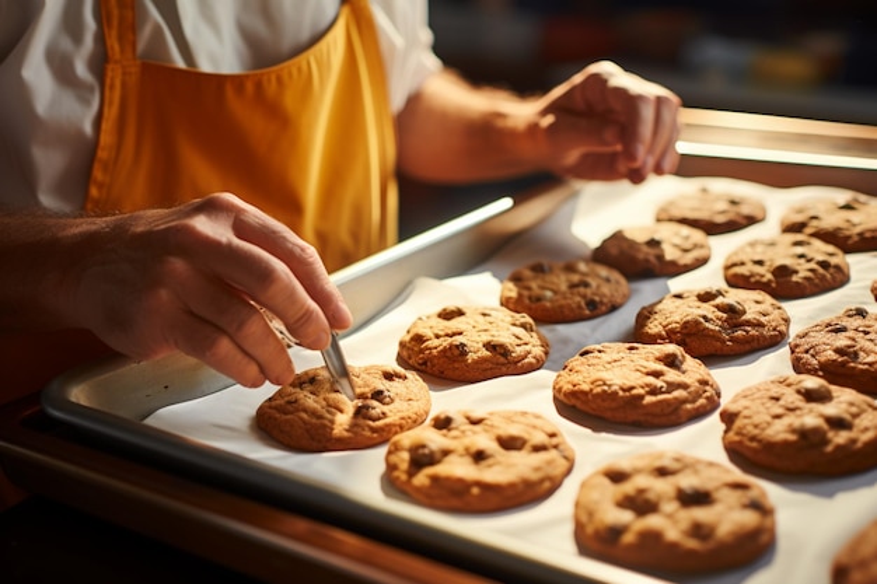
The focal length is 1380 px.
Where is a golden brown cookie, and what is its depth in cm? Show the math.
Pixel: (673, 514)
Endpoints: (575, 507), (774, 521)
Size in pixels = sqrt((774 - 575)**2 + (521 - 507)**2) = 199 px
Actual size ~ 8.5 cm
Distance = focal length * actual size / size in pixels = 1380 * 8.5 / 199 = 58.9 cm
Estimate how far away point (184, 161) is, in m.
0.809
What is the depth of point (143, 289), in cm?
61.2
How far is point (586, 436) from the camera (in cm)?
67.3
